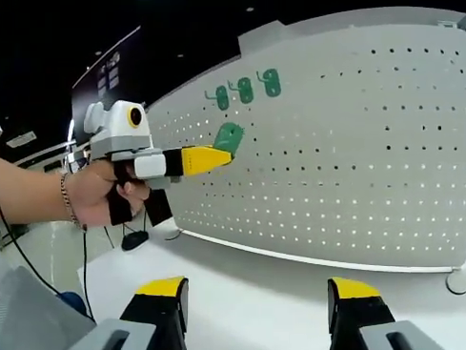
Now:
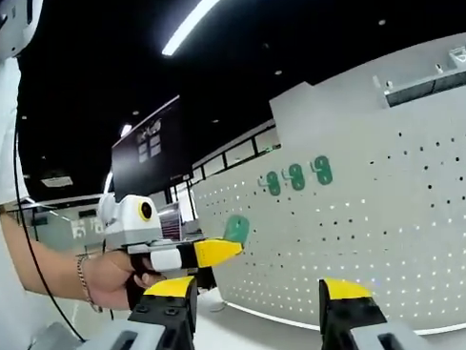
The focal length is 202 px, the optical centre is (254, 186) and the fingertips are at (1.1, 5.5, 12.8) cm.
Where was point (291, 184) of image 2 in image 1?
[239, 97]
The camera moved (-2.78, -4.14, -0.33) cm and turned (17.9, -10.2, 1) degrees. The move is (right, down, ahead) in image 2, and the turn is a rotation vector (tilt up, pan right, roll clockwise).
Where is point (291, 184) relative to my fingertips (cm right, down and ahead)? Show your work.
Same point in image 1: (239, 97)
Lens distortion: too large to triangulate
Depth ≈ 34.5 cm
Right of the camera = (x - centre x) * depth / focal length = (291 - 254) * 34.5 / 202 = 6.3 cm
Down from the camera = (y - centre y) * depth / focal length = (184 - 186) * 34.5 / 202 = -0.3 cm
From the fingertips = (right, down, depth) - fingertips = (6.3, -0.3, 34.5) - (1.1, 5.5, 12.8) = (5.2, -5.8, 21.7) cm
Is that point where the fingertips would close? no
